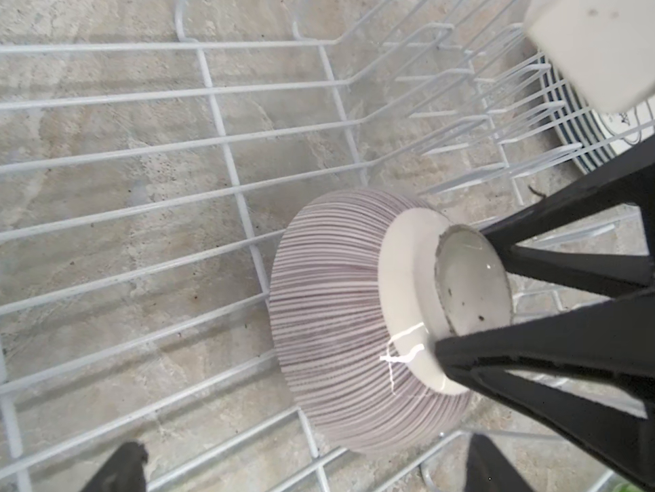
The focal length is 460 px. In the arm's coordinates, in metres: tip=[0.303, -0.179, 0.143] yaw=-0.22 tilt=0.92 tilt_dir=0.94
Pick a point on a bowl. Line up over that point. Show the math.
Bowl: at (332, 324)
Spot straight below the gripper: (151, 425)
Error right in the image ≈ 0.044 m
Error up in the image ≈ 0.034 m
Image right, in the arm's axes = (cos(yaw), sin(yaw)) = (cos(-0.22), sin(-0.22)) = (0.976, -0.218)
Image up, in the arm's axes = (-sin(yaw), cos(yaw)) = (0.218, 0.976)
Move = error right · image right + error up · image up = 0.044 · (0.976, -0.218) + 0.034 · (0.218, 0.976) = (0.050, 0.024) m
Goal = tip + move = (0.303, -0.179) + (0.050, 0.024) = (0.353, -0.155) m
Distance to move = √(0.050² + 0.024²) = 0.055 m
Lined up before the move (within 0.02 m)? 0.055 ≥ 0.02, so no
